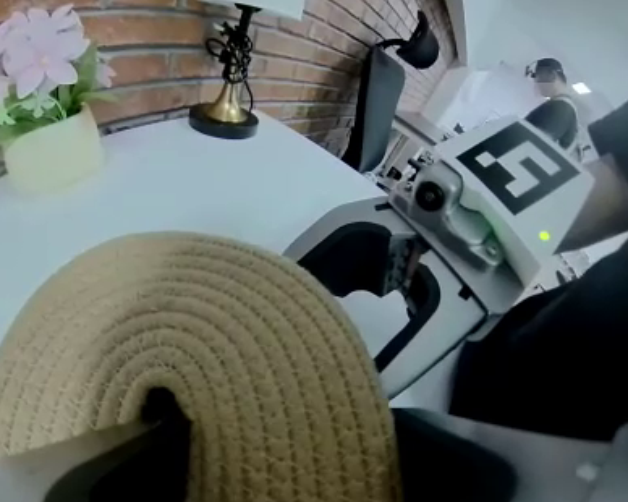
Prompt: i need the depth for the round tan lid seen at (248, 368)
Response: About 74 millimeters.

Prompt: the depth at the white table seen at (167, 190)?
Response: About 273 millimeters.

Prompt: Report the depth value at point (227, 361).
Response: About 74 millimeters.

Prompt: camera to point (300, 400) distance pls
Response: About 70 millimeters.

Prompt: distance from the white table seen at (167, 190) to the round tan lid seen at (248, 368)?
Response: About 281 millimeters.

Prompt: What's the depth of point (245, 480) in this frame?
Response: About 54 millimeters.

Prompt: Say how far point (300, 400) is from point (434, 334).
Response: About 81 millimeters.

